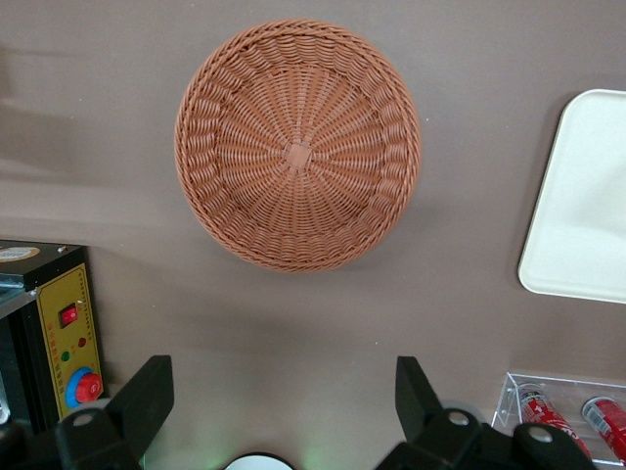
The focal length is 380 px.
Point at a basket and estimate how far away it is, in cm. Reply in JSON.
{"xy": [296, 137], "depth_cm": 49.0}
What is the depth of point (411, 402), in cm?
12.3
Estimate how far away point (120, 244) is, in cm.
55.9
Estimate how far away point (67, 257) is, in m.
0.524
